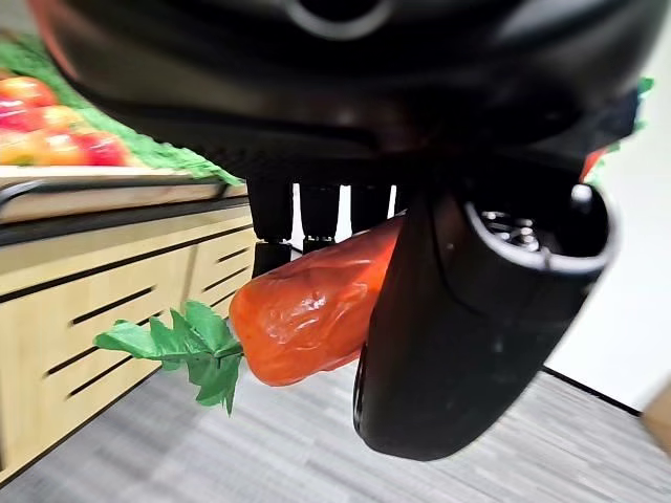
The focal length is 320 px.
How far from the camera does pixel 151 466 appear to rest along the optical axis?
0.76m

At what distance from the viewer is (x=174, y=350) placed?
0.14m

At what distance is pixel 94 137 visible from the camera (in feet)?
1.64

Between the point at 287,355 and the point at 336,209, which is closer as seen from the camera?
the point at 287,355

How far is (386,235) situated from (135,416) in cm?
102.6

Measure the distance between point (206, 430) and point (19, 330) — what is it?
1.843 ft

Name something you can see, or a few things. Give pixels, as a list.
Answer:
- carrot (316,304)

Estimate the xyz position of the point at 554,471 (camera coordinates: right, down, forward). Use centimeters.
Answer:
(77.1, 78.2, 119.6)

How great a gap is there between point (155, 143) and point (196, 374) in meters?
0.77

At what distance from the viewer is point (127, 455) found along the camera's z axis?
0.76 metres

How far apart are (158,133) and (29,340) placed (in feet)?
2.04

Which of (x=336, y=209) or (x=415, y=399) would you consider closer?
(x=415, y=399)

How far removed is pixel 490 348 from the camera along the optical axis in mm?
59

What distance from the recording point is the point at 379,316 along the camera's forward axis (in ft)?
0.25

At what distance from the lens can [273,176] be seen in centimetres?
8.3

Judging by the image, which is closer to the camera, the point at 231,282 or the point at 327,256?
the point at 327,256

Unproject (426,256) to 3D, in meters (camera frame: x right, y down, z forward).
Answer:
(0.014, -0.001, 0.059)

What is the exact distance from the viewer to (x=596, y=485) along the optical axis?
3.939ft
